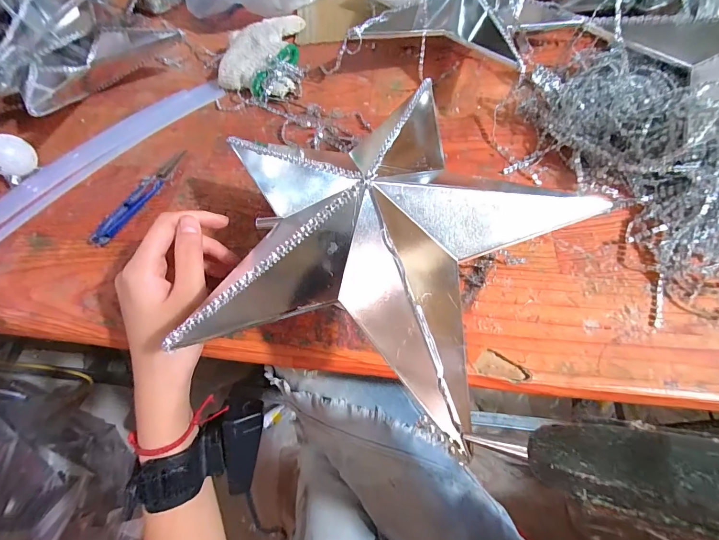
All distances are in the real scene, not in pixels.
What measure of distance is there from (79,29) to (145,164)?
172 millimetres

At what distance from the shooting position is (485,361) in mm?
246

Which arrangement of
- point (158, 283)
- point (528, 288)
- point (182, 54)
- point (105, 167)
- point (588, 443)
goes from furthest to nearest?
point (182, 54) → point (105, 167) → point (528, 288) → point (158, 283) → point (588, 443)

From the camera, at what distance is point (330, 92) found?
1.280 feet

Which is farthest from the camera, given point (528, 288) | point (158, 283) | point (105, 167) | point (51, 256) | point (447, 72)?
point (447, 72)

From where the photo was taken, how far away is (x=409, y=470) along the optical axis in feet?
1.063

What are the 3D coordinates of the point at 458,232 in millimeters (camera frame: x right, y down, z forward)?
(55, -21, 196)

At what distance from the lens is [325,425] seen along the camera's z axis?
13.71 inches

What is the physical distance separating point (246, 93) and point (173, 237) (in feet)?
0.748

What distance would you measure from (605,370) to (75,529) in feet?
2.901

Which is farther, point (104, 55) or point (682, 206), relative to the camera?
point (104, 55)

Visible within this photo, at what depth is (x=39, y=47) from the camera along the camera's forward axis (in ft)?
1.137

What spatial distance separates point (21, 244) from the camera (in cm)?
31.8

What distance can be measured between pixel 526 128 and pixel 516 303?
19.5 cm

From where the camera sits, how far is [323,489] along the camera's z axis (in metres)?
0.371

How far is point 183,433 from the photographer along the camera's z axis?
0.250 metres

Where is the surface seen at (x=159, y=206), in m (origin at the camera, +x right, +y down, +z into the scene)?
(-0.188, -0.060, 0.330)

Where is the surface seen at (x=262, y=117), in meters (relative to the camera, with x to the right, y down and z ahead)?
(-0.105, -0.165, 0.378)

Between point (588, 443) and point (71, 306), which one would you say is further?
point (71, 306)

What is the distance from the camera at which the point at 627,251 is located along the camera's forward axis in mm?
279

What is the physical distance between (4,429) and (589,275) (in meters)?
0.774

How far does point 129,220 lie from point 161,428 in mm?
191

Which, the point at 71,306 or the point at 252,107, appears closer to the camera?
the point at 71,306
